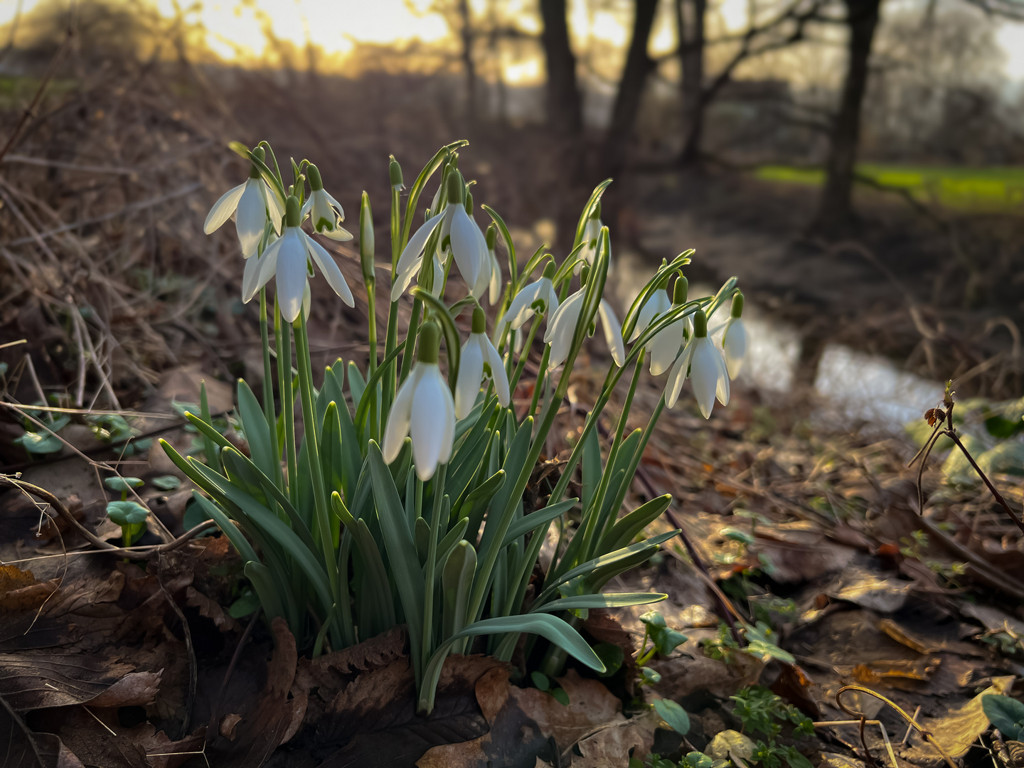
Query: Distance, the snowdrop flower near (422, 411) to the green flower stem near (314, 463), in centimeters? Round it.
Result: 8 cm.
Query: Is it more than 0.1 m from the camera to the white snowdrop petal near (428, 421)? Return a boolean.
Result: True
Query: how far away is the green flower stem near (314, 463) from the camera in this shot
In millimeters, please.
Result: 288 mm.
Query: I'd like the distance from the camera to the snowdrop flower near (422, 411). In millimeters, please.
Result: 221 mm.
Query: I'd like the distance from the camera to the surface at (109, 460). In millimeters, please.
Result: 423 mm.
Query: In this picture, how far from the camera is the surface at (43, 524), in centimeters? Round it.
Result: 37 cm.
